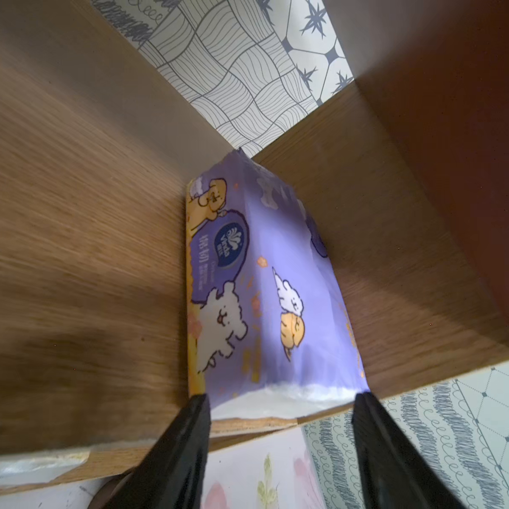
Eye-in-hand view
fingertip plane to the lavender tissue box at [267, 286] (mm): 43
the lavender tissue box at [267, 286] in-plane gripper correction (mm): left by 7, then up by 17
